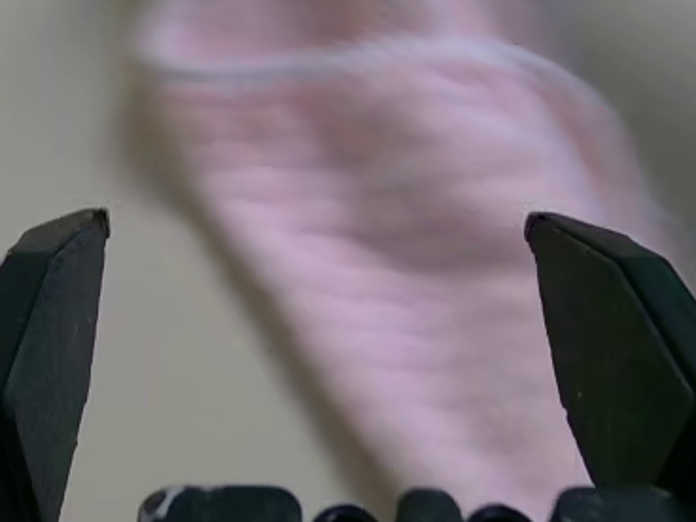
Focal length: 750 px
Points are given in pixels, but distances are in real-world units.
How far apart, point to point, are the point at (670, 63) and the point at (309, 10)?
Approx. 14.6 cm.

What's the camera depth reading for the point at (241, 267)?
Approx. 25.3 cm.

Give me the depth of the point at (277, 46).
Approx. 30.5 cm.

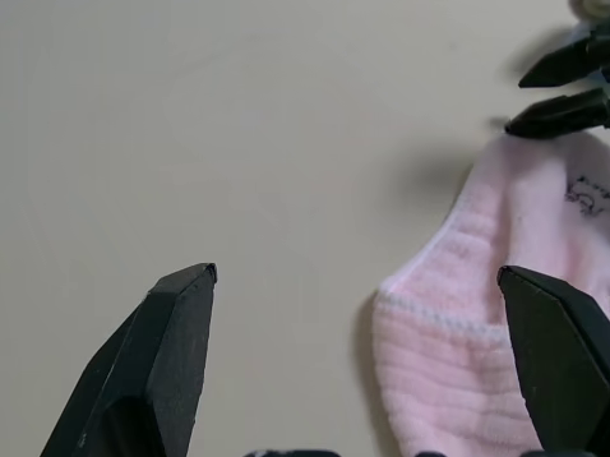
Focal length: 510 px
How far apart, point to point, are the point at (447, 356) and the point at (194, 105)?
Approx. 36.1 cm.

What's the camera depth reading for the point at (447, 356)?
Approx. 28.2 cm.

Give me the depth of the point at (141, 397).
Approx. 7.8 cm.

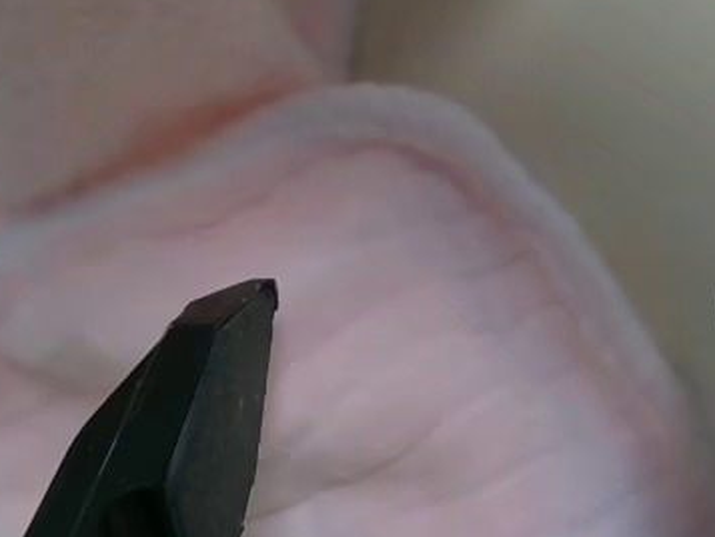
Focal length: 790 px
How far apart, point to point, are the point at (581, 145) and the point at (505, 339)?
Approx. 4.5 cm.

What's the camera depth reading for the point at (295, 81)?
Approx. 17.0 cm.

Give me the depth of the point at (645, 371).
Approx. 14.4 cm.

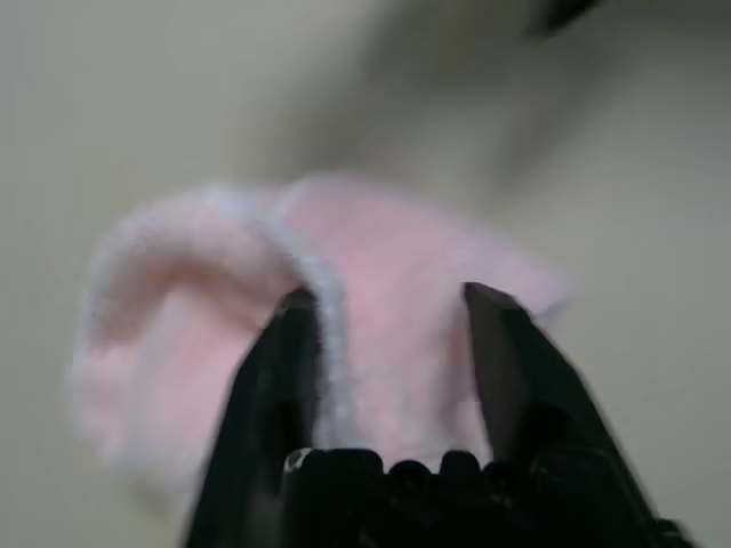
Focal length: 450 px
How far apart, point to point, are the point at (522, 45) and the point at (63, 83)?
Approx. 25.4 cm.

What's the camera depth reading for the point at (420, 160)?
Approx. 18.4 cm.

Give me the depth of the point at (281, 379).
Approx. 8.5 cm.

